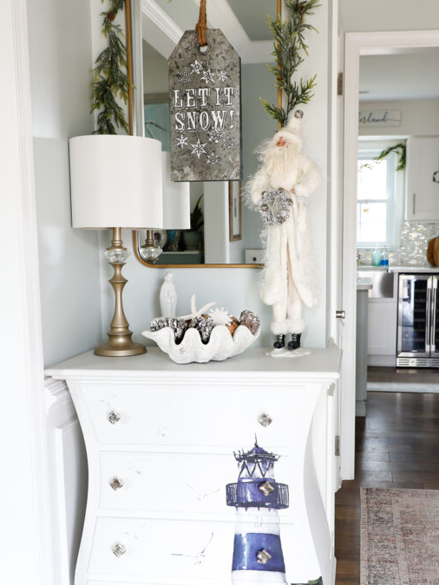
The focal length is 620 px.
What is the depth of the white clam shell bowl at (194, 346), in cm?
180.7
